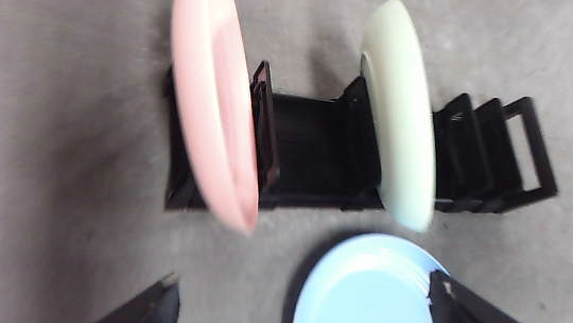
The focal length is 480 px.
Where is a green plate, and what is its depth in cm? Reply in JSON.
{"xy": [403, 112], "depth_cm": 33.2}
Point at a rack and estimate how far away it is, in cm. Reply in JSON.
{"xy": [488, 151], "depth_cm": 54.1}
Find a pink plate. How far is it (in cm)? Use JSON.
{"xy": [218, 143], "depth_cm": 26.9}
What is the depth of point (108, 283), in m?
0.366
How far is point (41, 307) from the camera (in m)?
0.342
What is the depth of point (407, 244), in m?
0.477
